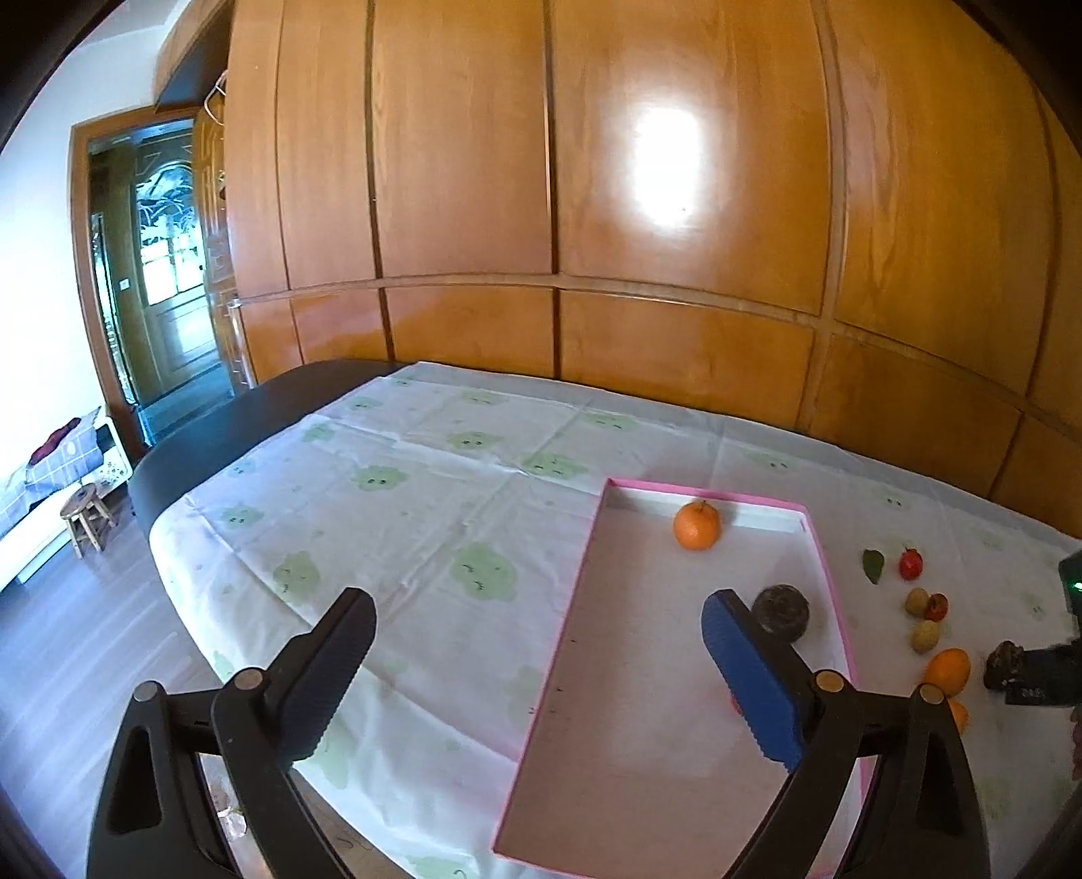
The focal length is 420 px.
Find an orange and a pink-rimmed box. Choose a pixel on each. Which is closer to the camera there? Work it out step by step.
Orange: at (696, 526), depth ≈ 30.4 cm
Pink-rimmed box: at (644, 776), depth ≈ 17.4 cm
Depths: 17.4 < 30.4
Closer to the camera: pink-rimmed box
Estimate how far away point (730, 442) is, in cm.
46.9
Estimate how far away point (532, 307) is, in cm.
61.6
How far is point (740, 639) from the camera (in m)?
0.084
